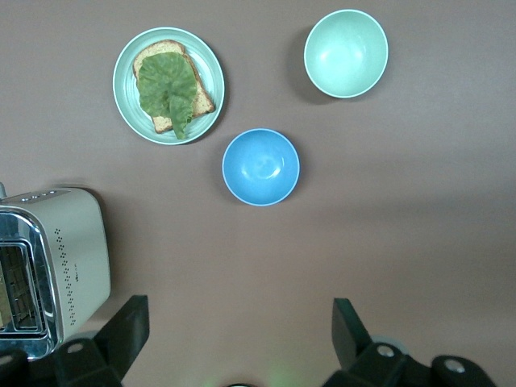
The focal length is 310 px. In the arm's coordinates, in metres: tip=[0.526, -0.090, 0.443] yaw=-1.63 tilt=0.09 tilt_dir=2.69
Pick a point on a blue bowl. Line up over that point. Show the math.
Blue bowl: at (260, 160)
Where the gripper would land: (262, 192)
Error right in the image ≈ -0.002 m
Error up in the image ≈ 0.058 m
Image right, in the arm's axes = (cos(yaw), sin(yaw)) = (cos(-1.63), sin(-1.63)) = (-0.059, -0.998)
Image up, in the arm's axes = (-sin(yaw), cos(yaw)) = (0.998, -0.059)
Move = error right · image right + error up · image up = -0.002 · (-0.059, -0.998) + 0.058 · (0.998, -0.059) = (0.058, -0.001) m
Goal = tip + move = (0.526, -0.090) + (0.058, -0.001) = (0.584, -0.091) m
Length of the move = √(0.058² + (-0.001)²) = 0.058 m
Already lined up (within 0.02 m)? 0.058 ≥ 0.02, so no
